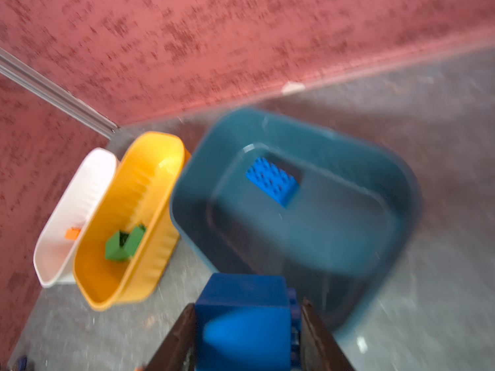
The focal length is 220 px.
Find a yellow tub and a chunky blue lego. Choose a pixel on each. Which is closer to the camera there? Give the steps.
Yellow tub: at (134, 202), depth ≈ 42.1 cm
Chunky blue lego: at (271, 177), depth ≈ 27.0 cm
Compare the depths: 27.0 < 42.1
Answer: chunky blue lego
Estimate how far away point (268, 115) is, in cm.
24.9
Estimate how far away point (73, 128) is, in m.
0.610
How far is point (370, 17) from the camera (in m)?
0.251
